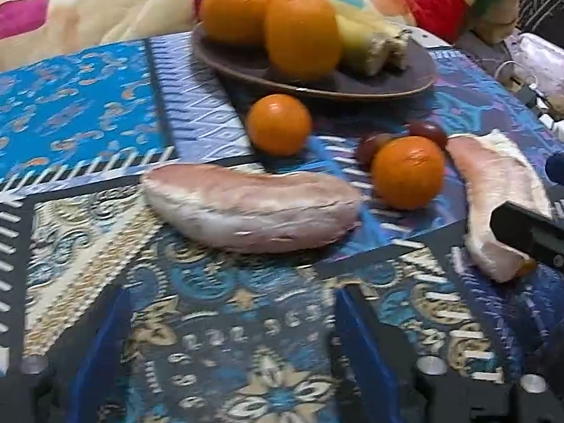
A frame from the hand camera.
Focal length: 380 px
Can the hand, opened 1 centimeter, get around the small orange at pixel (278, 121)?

No.

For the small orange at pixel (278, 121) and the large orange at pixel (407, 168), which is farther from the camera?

small orange

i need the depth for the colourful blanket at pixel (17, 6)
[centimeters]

45.0

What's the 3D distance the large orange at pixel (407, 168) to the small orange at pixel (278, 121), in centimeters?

6.7

